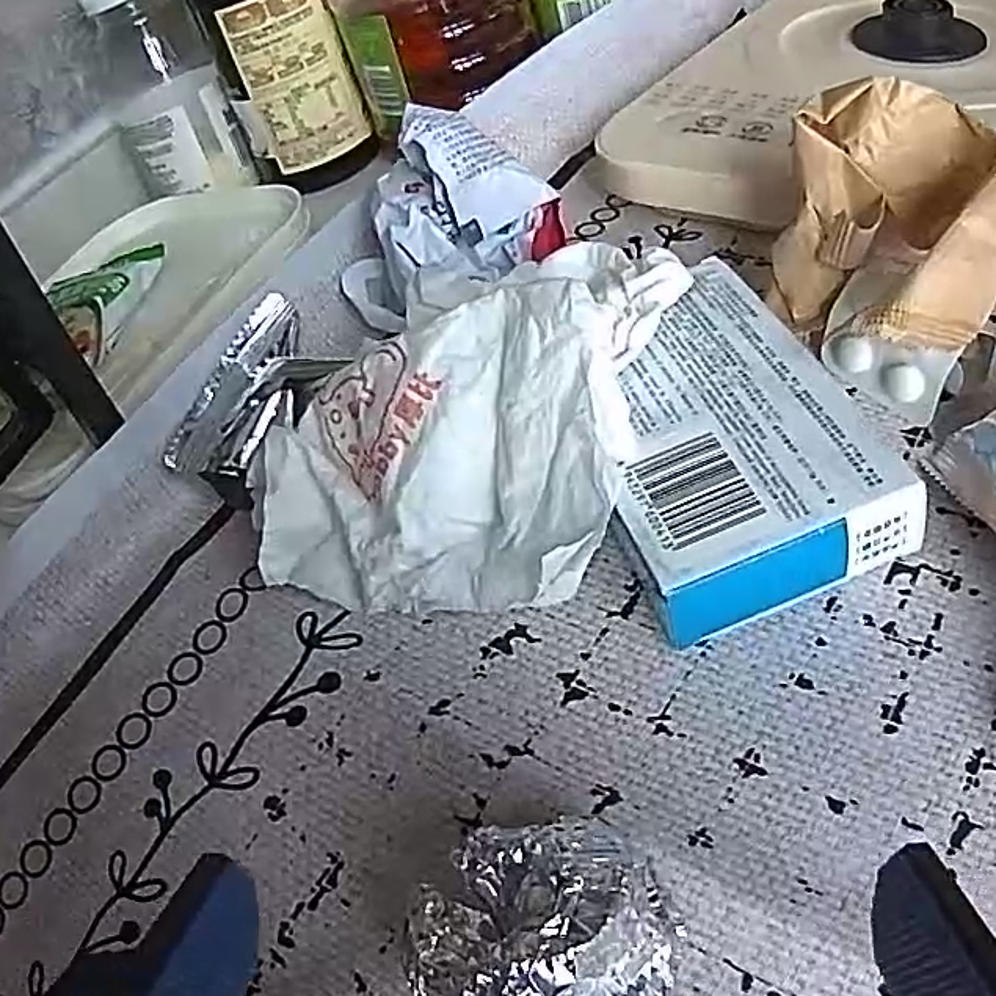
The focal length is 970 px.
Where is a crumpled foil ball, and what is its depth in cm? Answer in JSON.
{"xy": [546, 937], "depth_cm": 14.1}
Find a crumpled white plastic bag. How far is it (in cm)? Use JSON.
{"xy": [468, 466], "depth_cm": 21.6}
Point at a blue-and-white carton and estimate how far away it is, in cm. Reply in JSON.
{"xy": [766, 466], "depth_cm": 20.9}
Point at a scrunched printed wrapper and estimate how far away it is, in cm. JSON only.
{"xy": [460, 207], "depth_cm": 27.0}
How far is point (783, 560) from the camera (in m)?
0.200
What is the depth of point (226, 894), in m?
0.102
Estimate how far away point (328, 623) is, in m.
0.240
